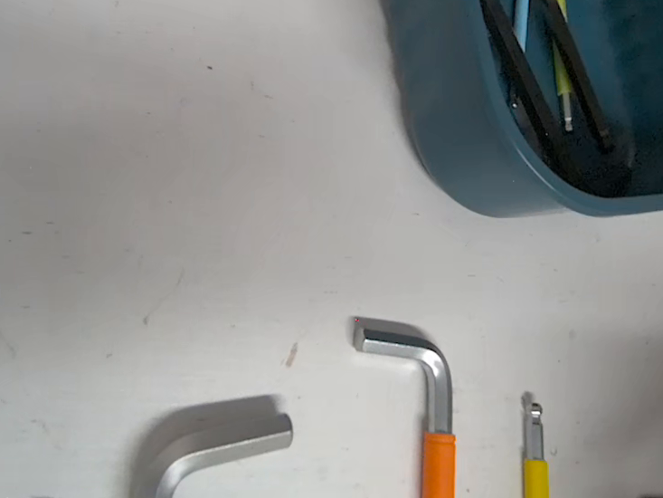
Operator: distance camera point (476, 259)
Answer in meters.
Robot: 0.262 meters
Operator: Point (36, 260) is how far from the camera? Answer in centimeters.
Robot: 19.0 centimeters
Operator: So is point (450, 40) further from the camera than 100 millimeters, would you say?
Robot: Yes
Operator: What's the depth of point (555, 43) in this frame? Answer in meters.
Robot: 0.295 meters
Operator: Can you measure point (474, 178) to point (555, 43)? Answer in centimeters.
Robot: 11.5 centimeters
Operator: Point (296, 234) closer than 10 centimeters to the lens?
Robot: No
